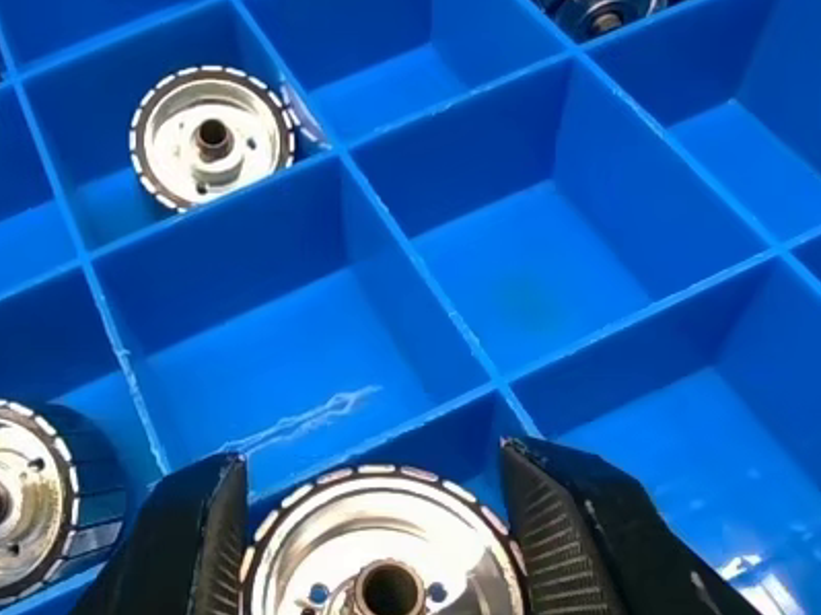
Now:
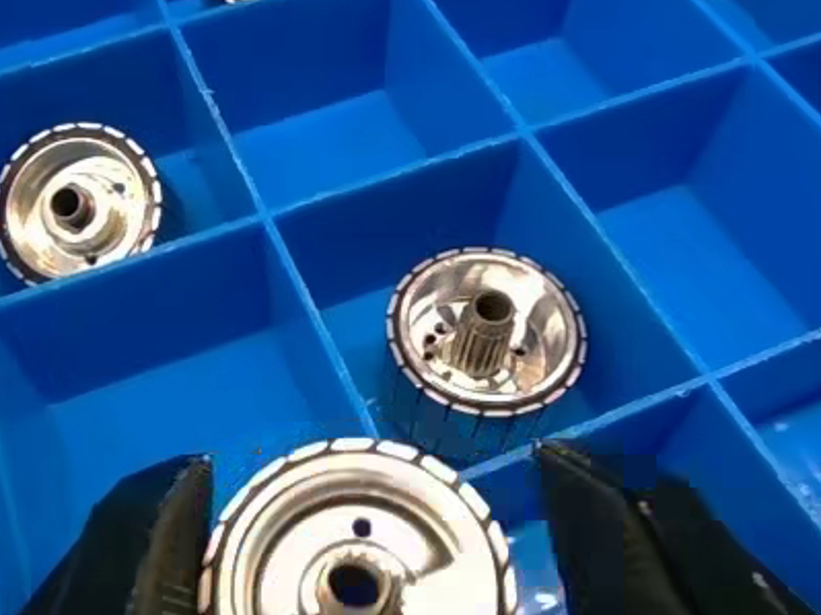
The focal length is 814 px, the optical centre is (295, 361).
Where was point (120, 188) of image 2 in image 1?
[37, 465]
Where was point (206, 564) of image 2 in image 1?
on the gripper
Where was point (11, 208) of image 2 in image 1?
out of view
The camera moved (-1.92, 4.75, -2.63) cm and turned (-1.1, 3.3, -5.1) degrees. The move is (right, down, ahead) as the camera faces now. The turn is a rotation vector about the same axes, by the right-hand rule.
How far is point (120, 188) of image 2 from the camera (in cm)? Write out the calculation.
Match in image 1: (37, 465)
Lens distortion: small
Corrected for the turn = (37, 465) rotated by (1.1, -3.3, 5.1) degrees = (-23, 425)
Parallax in y = 425 − 188 = 237 px
Pixels from centre = 425 − 361 = 64 px
Depth = (focal length × move down − pixels from centre × move ahead) ÷ parallax = (814 × 4.75 − 64 × (-2.63)) ÷ 237 = (3866.5 − (-168.32)) ÷ 237 = 4034.82 ÷ 237 = 17.0 cm
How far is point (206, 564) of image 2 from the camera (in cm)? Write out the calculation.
Match in image 1: it moves with the camera, so can't triangulate
Depth by eye ≈ 10.4 cm
